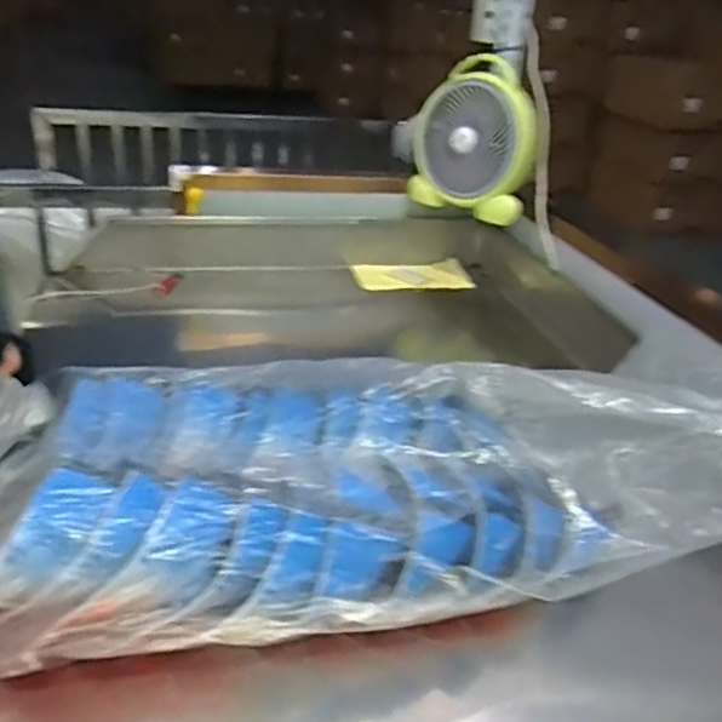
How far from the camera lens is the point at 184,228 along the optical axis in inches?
48.79

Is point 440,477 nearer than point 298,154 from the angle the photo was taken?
Yes

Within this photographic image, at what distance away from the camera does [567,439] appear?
62.8 centimetres

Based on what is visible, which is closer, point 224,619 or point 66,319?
point 224,619

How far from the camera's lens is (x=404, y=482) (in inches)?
23.14

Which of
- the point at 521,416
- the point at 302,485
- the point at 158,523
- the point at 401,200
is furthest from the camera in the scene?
the point at 401,200

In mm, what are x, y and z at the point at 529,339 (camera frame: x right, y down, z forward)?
(332, -42, 1411)

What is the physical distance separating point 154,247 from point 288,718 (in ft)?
2.883

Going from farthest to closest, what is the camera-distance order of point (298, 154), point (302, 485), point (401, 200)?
1. point (298, 154)
2. point (401, 200)
3. point (302, 485)

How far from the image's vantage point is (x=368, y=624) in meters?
0.568

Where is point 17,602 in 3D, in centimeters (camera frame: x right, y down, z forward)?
(-23.5, 16.6, 49.1)

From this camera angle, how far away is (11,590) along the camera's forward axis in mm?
485

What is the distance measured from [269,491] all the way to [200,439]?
0.390ft

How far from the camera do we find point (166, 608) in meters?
0.516

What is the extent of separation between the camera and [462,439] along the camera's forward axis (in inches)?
24.59

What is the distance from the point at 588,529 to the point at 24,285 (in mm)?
1109

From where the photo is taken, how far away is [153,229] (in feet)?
4.009

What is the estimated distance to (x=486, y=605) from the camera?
0.595 m

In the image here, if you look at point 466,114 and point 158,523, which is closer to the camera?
point 158,523

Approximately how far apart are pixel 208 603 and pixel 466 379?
0.941 feet

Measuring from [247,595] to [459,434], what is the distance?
0.735 feet

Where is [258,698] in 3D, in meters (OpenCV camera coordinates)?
(-0.082, 0.269, 0.572)

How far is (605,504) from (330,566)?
0.244 meters
